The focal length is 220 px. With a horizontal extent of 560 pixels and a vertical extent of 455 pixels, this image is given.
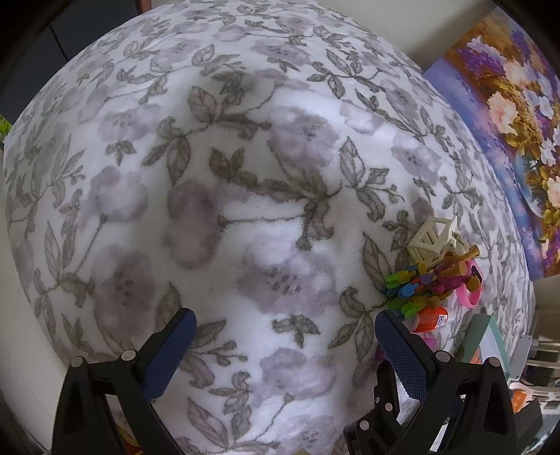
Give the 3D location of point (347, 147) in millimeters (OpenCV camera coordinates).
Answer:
(58, -90, 175)

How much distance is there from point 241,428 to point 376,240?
19.7 centimetres

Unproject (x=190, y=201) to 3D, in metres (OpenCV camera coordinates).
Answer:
(-0.067, -0.032, 0.142)

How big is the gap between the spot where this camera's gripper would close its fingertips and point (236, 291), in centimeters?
3.5

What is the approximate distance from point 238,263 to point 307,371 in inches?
3.86

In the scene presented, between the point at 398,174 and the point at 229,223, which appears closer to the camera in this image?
the point at 229,223

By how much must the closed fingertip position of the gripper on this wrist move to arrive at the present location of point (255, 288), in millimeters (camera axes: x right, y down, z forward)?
(-19, -5, 15)

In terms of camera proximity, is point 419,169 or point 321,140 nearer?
point 321,140

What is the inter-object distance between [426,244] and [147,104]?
28.7 centimetres

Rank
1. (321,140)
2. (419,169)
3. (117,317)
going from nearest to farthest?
(117,317) < (321,140) < (419,169)

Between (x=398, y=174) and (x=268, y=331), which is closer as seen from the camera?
(x=268, y=331)

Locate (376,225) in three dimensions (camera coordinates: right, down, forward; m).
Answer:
(0.079, -0.018, 0.172)

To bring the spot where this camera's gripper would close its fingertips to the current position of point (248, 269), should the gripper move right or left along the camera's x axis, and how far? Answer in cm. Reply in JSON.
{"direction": "left", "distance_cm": 2.4}

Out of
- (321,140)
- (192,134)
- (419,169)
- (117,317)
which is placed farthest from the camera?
(419,169)

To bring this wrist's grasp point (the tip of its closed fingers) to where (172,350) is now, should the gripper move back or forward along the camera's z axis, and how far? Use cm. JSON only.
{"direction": "back", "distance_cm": 5.3}

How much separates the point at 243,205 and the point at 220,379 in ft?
0.43

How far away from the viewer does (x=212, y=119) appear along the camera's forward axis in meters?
0.15

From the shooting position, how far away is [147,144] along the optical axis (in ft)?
0.45

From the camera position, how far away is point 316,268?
0.16 metres

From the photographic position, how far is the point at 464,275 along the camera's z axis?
0.400 ft

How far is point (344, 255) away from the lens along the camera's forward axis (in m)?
0.16

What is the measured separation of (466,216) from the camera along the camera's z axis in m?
0.20

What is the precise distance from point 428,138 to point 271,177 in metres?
0.22

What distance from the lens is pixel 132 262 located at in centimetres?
12.8

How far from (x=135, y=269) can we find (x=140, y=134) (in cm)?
11.5

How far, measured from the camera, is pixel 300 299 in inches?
5.96

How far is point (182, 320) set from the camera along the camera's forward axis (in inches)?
3.62
